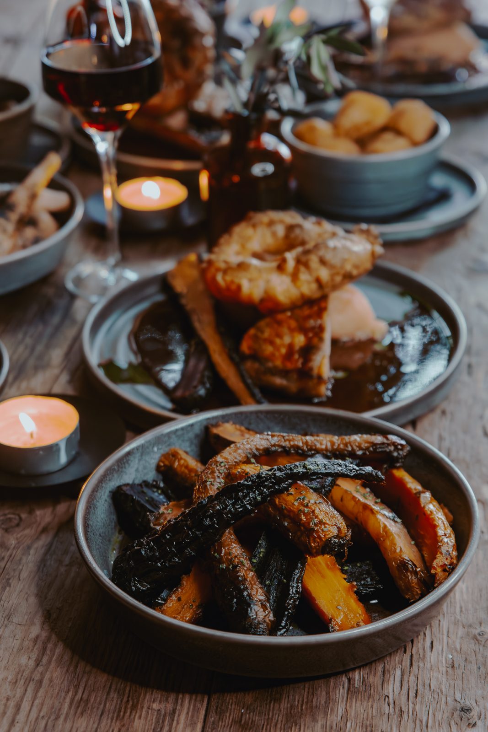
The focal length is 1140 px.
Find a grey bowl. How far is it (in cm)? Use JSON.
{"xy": [247, 646], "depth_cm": 55.8}
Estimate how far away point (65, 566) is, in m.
0.673
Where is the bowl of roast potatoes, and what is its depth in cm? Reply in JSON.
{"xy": [365, 155], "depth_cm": 99.8}
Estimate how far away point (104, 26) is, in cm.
83.4
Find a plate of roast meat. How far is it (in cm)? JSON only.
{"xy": [279, 328], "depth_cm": 78.7}
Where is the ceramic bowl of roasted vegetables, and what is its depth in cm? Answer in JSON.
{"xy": [277, 537], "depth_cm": 62.1}
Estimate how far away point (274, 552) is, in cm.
61.4
